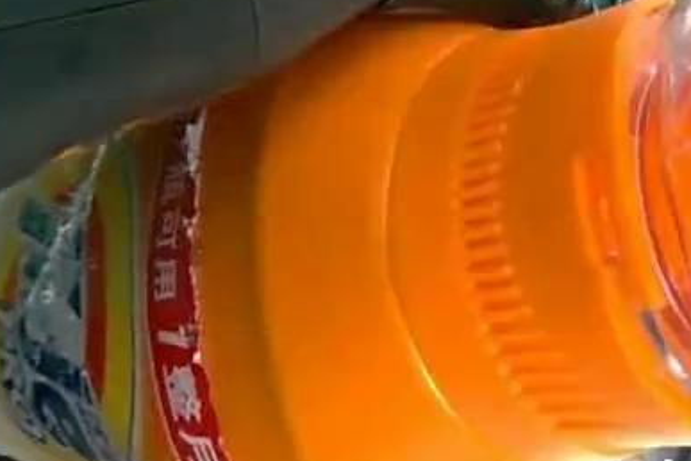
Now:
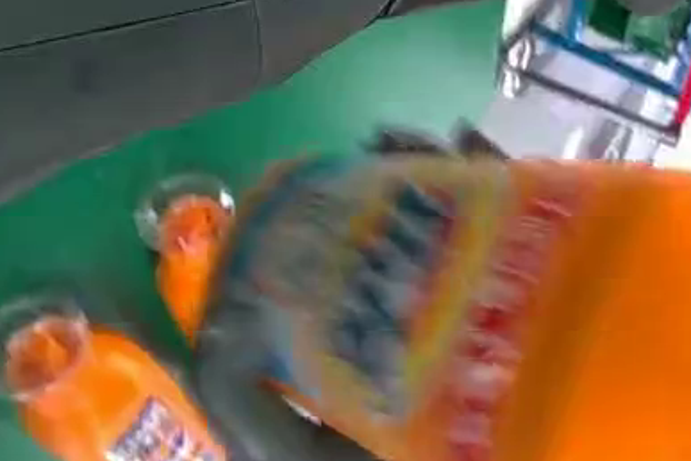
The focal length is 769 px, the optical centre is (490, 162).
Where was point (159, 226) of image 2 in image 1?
hidden
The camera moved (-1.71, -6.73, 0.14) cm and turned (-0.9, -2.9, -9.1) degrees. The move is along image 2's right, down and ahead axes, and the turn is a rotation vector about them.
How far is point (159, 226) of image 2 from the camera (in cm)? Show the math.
In image 1: hidden, so can't triangulate
Depth ≈ 51.4 cm
